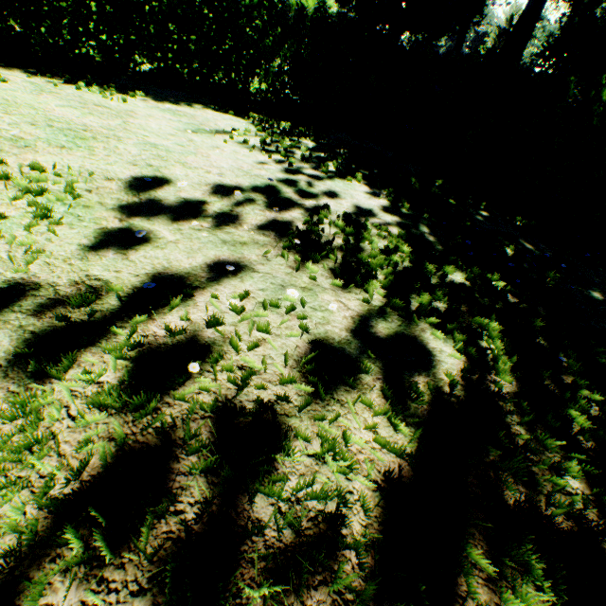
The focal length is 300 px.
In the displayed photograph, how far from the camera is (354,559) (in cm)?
114

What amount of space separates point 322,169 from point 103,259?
3.48 meters

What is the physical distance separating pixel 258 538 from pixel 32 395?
1.11 meters

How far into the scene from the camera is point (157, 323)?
1.77m

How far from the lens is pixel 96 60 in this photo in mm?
6750

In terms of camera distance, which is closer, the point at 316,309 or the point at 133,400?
the point at 133,400

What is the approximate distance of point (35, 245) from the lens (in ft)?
6.75

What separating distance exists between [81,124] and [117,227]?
2.37m

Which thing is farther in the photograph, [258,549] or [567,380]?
[567,380]

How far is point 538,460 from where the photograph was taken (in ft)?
5.34

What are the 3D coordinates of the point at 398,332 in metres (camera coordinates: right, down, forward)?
(0.67, 0.21, 2.14)

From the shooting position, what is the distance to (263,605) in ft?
3.22

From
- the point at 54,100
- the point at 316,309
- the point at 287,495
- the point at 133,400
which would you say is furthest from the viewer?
the point at 54,100

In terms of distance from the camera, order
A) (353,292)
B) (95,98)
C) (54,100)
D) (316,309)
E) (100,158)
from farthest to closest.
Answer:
(95,98)
(54,100)
(100,158)
(353,292)
(316,309)

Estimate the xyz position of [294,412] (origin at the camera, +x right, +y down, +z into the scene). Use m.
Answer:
(-0.04, 0.55, 1.51)

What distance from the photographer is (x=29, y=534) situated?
3.26 feet

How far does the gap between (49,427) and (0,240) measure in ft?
5.07

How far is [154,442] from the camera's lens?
129 centimetres

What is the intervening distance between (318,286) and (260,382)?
3.35ft

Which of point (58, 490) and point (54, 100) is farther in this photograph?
point (54, 100)

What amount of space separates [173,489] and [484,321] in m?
2.39

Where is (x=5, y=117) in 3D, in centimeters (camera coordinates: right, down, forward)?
(-321, -200, 327)

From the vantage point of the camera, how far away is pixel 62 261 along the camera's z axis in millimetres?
2002
